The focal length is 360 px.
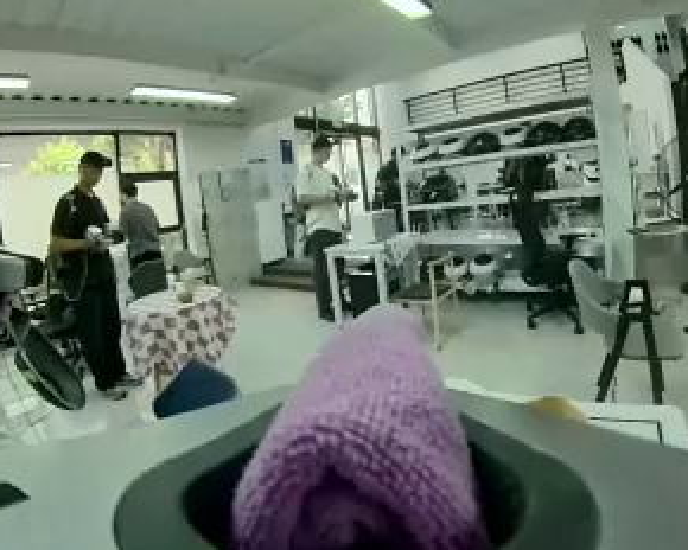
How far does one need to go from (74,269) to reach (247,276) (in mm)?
3390

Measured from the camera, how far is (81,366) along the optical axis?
310.7 cm

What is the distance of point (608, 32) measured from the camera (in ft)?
8.21

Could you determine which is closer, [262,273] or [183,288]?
[183,288]

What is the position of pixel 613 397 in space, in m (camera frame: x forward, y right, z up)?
(1.757, 1.518, -0.760)

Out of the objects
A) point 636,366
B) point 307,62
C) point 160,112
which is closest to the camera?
point 636,366

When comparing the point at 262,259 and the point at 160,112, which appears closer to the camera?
the point at 160,112

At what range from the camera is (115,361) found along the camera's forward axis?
2.74 metres

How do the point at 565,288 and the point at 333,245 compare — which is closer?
the point at 565,288

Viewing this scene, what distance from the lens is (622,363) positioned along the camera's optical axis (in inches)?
79.81

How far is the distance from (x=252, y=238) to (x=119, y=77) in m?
3.16

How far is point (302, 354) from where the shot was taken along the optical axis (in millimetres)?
3176

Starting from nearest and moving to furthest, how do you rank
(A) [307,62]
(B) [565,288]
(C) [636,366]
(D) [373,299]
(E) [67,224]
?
(C) [636,366], (E) [67,224], (B) [565,288], (D) [373,299], (A) [307,62]

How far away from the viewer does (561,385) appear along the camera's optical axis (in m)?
2.03

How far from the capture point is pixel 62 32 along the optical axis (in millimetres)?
2200

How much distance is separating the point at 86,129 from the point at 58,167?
0.68 metres

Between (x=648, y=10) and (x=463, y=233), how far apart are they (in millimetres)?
3140

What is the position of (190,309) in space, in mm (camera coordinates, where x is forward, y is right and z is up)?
(2160, -940, -229)

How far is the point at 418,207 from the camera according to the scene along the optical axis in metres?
3.79

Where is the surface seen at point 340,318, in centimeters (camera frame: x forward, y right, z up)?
(363.0, -3.7, -44.3)

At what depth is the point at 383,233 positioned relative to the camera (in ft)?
11.14

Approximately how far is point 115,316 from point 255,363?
1232 millimetres

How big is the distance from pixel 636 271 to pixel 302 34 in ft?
13.95
